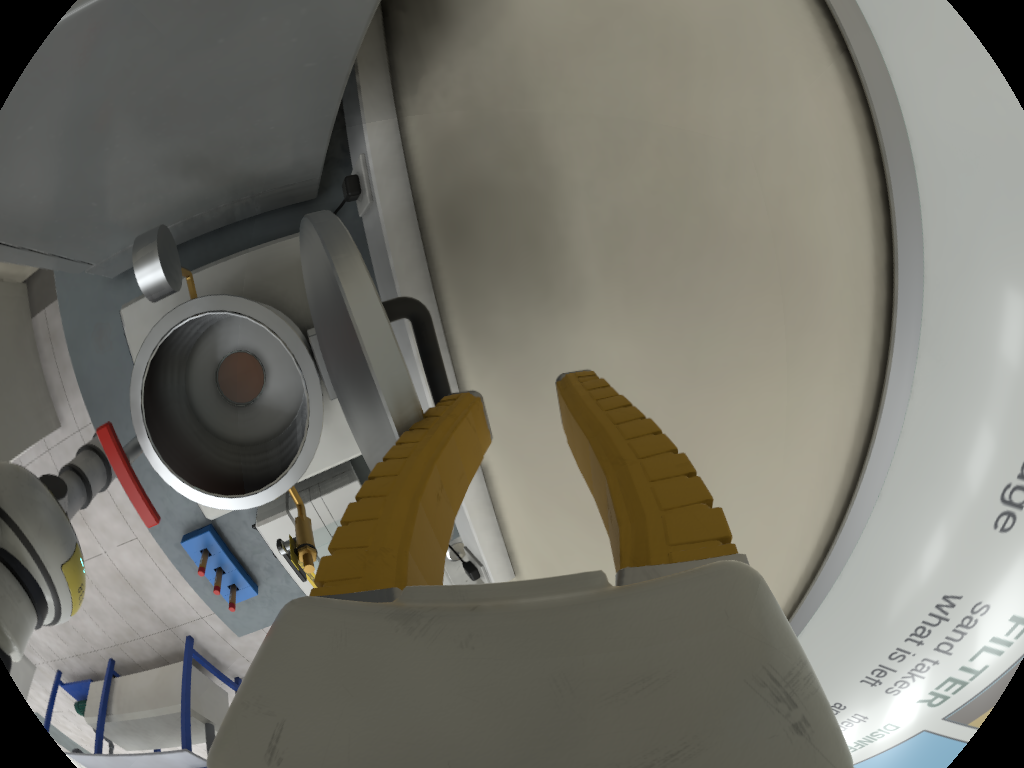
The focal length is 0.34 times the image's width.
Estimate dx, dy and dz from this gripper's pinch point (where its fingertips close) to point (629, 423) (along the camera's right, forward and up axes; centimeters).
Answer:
(3.2, -6.3, 0.1)

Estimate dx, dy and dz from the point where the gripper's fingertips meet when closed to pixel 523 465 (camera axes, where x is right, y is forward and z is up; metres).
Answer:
(0.011, 0.305, -0.099)

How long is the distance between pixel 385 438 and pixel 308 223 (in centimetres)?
13.0

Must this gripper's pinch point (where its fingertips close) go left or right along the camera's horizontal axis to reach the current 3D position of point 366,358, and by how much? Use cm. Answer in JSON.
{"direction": "left", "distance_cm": 6.3}

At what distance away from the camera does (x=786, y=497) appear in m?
0.170

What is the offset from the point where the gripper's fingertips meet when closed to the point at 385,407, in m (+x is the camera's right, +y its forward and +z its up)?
(-0.056, -0.034, 0.004)

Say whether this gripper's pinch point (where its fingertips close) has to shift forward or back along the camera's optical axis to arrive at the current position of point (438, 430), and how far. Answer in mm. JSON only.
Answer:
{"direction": "back", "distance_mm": 36}

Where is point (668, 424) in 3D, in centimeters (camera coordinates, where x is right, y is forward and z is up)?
(11.7, 24.2, -3.0)

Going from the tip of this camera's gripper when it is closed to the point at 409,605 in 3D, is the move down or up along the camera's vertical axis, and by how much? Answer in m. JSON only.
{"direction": "down", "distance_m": 0.023}

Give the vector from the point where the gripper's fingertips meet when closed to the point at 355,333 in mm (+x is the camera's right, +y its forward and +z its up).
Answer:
(-69, -36, 34)

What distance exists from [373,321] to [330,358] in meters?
0.161

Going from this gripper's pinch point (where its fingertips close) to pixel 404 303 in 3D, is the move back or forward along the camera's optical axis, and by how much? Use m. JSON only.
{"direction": "forward", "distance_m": 0.033}

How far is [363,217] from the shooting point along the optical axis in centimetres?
50.6

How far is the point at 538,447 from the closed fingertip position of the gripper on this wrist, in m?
0.261

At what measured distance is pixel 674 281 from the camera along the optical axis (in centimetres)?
19.8

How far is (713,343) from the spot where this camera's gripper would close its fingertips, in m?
0.127

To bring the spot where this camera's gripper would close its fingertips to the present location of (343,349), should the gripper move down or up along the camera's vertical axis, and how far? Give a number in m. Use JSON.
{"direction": "up", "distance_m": 0.032}

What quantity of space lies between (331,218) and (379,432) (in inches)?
4.60

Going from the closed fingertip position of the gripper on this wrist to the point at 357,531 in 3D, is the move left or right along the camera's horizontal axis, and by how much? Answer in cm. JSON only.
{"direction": "left", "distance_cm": 4.5}

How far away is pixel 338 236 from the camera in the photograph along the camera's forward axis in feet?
0.469
